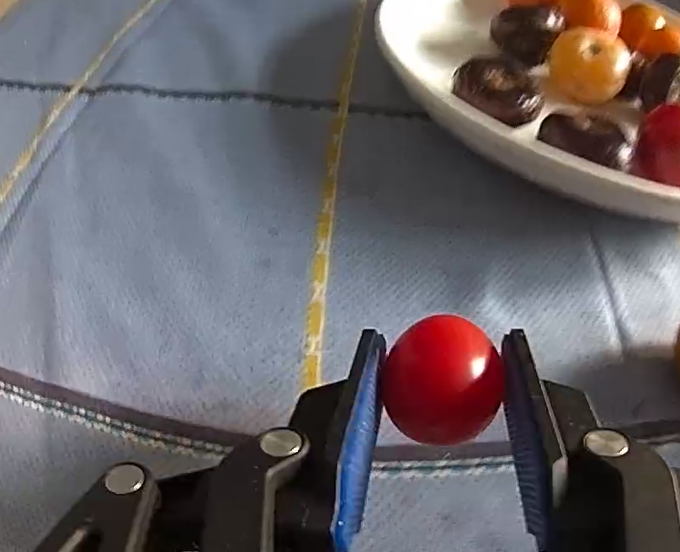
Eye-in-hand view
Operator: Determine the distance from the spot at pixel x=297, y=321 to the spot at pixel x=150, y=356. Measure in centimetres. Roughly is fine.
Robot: 5
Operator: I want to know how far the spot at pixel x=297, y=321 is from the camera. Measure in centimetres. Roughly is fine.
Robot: 17
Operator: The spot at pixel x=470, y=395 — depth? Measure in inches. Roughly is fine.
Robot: 4
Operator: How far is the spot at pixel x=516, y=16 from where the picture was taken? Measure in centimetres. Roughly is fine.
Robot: 24
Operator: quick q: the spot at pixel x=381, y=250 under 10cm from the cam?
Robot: No
